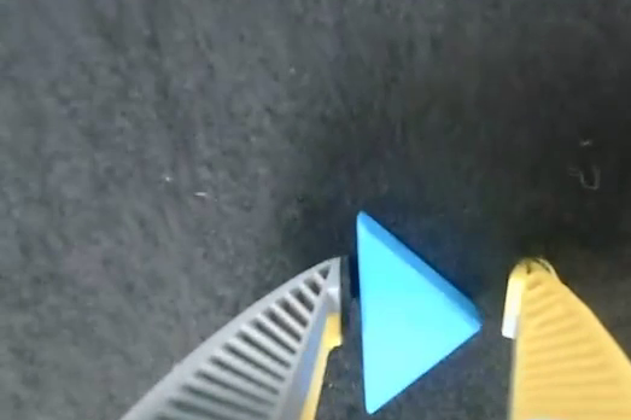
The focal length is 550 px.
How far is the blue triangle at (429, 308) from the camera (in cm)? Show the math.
Real size ≈ 2.4 cm
Edge pixels: (360, 312), (475, 307)
Apparent size = √((475 - 360)² + (312 - 307)²) = 115 px
Distance = focal length · real size / apparent size = 550 · 2.4 / 115 = 11.5 cm
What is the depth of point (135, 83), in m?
0.10
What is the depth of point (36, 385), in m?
0.12
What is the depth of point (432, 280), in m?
0.11
